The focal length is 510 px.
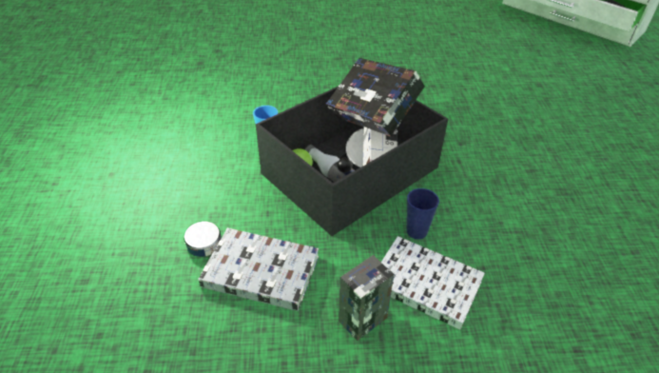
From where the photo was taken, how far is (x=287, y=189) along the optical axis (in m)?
1.32

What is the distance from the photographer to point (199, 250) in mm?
1177

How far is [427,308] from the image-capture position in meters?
1.08

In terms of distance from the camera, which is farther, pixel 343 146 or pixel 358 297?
pixel 343 146

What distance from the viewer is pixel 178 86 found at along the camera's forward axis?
1.73 metres

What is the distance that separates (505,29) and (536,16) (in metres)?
0.21

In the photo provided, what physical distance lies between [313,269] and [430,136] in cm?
45.8

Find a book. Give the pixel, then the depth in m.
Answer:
[432,282], 1.116 m

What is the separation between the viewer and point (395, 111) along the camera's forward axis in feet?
4.09

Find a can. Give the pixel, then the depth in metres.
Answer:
(202, 239), 1.191 metres

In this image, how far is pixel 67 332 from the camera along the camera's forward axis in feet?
3.45

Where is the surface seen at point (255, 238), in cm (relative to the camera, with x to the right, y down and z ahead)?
(-17.5, 12.2, 120.2)

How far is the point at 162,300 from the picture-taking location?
1.11 m

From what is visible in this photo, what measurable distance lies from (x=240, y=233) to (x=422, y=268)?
435 mm

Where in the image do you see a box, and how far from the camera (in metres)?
(376, 95), 1.277 metres

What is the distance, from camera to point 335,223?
4.012 feet

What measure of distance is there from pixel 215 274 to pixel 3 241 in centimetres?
53.7

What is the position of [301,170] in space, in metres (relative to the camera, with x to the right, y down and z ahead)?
(-0.066, -0.037, 1.211)

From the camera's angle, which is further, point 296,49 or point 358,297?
point 296,49

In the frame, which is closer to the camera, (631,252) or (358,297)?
(358,297)
